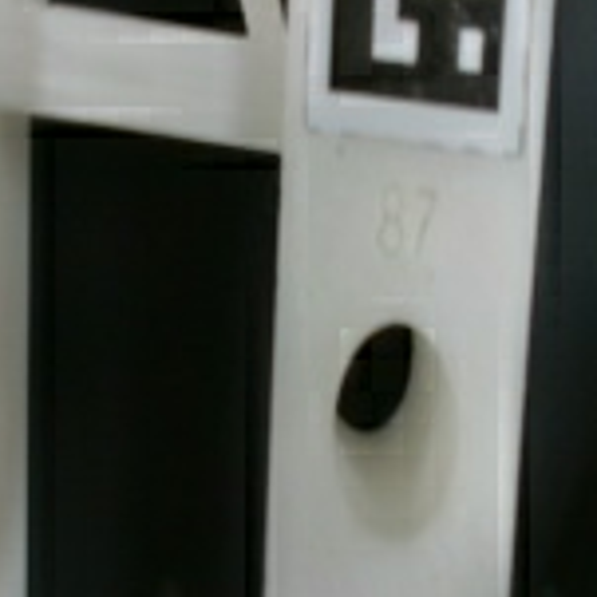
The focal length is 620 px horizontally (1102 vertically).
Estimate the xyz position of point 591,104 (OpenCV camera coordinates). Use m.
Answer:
(0.048, -0.018, 0.103)

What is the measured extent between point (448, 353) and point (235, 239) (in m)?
0.041

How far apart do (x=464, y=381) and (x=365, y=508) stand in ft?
0.050

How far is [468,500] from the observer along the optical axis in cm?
7.6

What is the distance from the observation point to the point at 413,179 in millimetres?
73

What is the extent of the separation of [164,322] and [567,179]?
2.69 inches

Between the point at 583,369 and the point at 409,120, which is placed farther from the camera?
the point at 583,369

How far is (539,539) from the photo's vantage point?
10.7cm

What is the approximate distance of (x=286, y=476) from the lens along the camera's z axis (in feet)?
0.248

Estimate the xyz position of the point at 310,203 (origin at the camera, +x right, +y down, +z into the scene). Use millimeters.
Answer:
(1, -6, 73)

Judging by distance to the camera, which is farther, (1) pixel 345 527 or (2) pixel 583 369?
(2) pixel 583 369

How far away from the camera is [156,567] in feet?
0.347

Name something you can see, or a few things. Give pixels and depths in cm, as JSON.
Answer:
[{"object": "panel", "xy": [393, 480], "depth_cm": 8.5}]

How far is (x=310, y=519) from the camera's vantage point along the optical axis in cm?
7.6

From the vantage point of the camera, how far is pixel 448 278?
0.074 m

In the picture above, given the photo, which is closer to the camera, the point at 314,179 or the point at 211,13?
the point at 314,179

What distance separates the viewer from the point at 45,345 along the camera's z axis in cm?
10.2

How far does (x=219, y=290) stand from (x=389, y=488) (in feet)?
0.116
